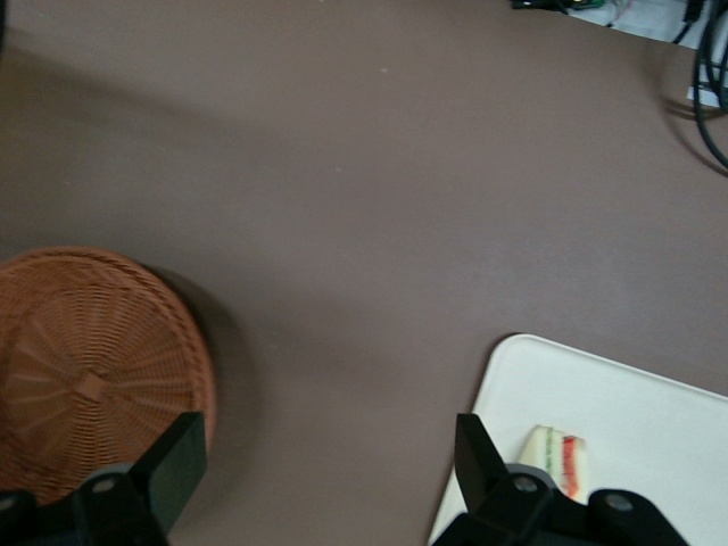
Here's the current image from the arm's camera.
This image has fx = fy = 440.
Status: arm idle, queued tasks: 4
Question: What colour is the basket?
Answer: The basket is reddish-brown.

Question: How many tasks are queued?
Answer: There are 4 tasks queued.

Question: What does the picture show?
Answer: A black gripper is above a grey-brown surface with a round woven basket on the left, a white tray holding a small pale item with red and green stripes on the right, and some cables in the top corner.

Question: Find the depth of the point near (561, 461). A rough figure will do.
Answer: 17 in

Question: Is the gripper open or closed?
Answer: Open

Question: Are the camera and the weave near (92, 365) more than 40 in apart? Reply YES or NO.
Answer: NO

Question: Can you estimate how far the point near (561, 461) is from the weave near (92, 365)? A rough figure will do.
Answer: 19 in

